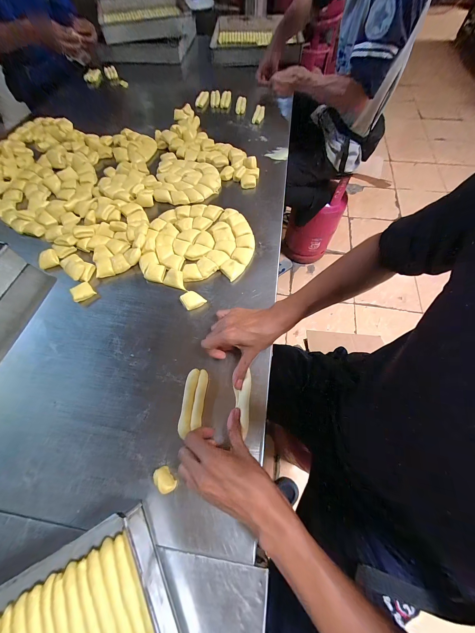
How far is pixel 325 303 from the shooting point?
0.39m

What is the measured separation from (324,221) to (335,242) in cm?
61.4

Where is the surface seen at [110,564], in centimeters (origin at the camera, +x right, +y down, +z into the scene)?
(-15.5, 30.4, 27.5)

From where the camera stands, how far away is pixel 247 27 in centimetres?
114.0

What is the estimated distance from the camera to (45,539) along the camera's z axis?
0.29 metres

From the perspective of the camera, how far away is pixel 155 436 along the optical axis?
35.3 centimetres

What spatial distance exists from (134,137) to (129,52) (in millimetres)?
737

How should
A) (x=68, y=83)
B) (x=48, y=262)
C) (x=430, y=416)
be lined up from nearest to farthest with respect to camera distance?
(x=430, y=416), (x=48, y=262), (x=68, y=83)

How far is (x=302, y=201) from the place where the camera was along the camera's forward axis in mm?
1142

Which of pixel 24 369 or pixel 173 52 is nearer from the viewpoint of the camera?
pixel 24 369

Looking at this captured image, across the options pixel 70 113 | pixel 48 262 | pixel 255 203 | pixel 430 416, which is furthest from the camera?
pixel 70 113

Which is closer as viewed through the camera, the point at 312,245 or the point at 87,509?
the point at 87,509

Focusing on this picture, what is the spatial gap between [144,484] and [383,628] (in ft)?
0.99

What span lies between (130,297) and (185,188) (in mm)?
348

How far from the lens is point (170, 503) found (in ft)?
1.03

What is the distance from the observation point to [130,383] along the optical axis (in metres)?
0.39

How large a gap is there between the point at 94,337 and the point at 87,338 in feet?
0.05

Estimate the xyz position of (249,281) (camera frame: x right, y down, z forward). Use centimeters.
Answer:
(2.6, -7.6, 48.2)

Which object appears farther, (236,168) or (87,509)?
(236,168)

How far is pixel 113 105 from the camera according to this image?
1062 mm

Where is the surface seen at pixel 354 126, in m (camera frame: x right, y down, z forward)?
(0.456, -0.737, 0.871)

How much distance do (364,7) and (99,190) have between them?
89.0cm

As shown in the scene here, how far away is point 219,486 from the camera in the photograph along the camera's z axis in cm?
27.1
